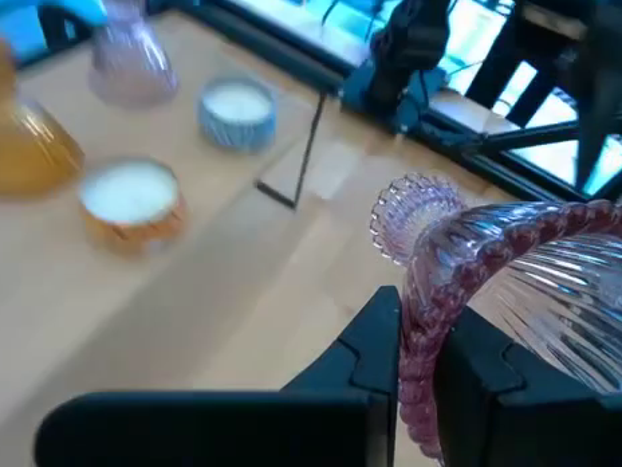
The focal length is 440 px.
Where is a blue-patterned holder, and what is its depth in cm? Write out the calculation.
Position in the image: (237, 136)
Endpoints: (199, 114), (275, 114)
Size in the image = 275 - 199 = 76 px
Real size ~ 5.8 cm
Depth = focal length * real size / size in the image = 440 * 5.8 / 76 = 33.6 cm
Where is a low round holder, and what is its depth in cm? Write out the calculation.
Position in the image: (237, 102)
Endpoints: (199, 115), (275, 115)
Size in the image = 275 - 199 = 76 px
Real size ~ 5.8 cm
Depth = focal length * real size / size in the image = 440 * 5.8 / 76 = 33.6 cm
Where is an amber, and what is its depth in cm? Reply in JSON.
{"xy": [20, 157], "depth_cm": 27.5}
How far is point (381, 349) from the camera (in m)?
0.071
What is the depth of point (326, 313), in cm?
46.4
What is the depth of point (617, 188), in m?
0.595
